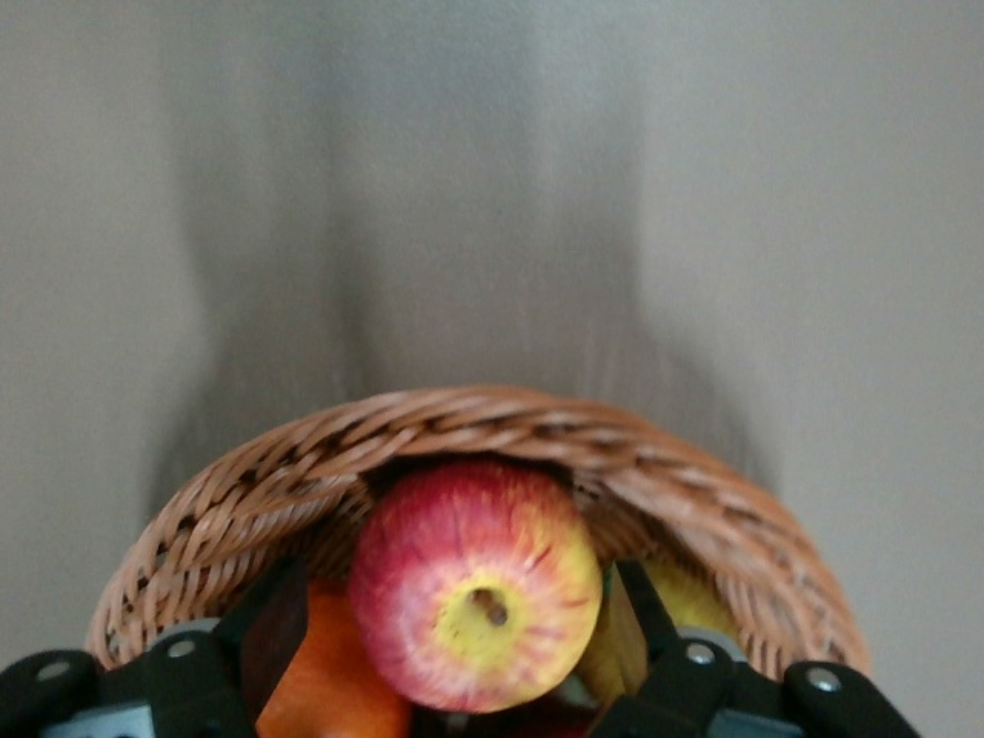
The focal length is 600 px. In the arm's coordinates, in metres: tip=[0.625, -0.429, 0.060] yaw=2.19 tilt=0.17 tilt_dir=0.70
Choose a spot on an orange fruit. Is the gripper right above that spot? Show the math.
Orange fruit: pixel (315, 694)
Spot straight below the gripper: (459, 600)
Offset right in the picture ≈ -0.040 m
Offset up in the picture ≈ -0.024 m
Picture right, in the arm's axes = (cos(yaw), sin(yaw)) = (cos(2.19), sin(2.19)) = (-0.580, 0.814)
Picture up, in the arm's axes = (-sin(yaw), cos(yaw)) = (-0.814, -0.580)
Move = offset right · picture right + offset up · picture up = -0.040 · (-0.580, 0.814) + (-0.024) · (-0.814, -0.580) = (0.043, -0.019) m
New position = tip + move = (0.625, -0.429) + (0.043, -0.019) = (0.668, -0.448) m
Distance to move = √(0.043² + (-0.019)²) = 0.047 m
Lined up (within 0.02 m)? 0.047 ≥ 0.02, so no
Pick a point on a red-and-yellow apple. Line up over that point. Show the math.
Red-and-yellow apple: pixel (474, 581)
Spot straight below the gripper: (459, 600)
Offset right in the picture ≈ 0.005 m
Offset up in the picture ≈ 0.012 m
Picture right, in the arm's axes = (cos(yaw), sin(yaw)) = (cos(2.19), sin(2.19)) = (-0.580, 0.814)
Picture up, in the arm's axes = (-sin(yaw), cos(yaw)) = (-0.814, -0.580)
Move = offset right · picture right + offset up · picture up = 0.005 · (-0.580, 0.814) + 0.012 · (-0.814, -0.580) = (-0.013, -0.003) m
New position = tip + move = (0.625, -0.429) + (-0.013, -0.003) = (0.612, -0.432) m
Distance to move = √((-0.013)² + (-0.003)²) = 0.013 m
Already lined up (within 0.02 m)? 0.013 < 0.02, so yes
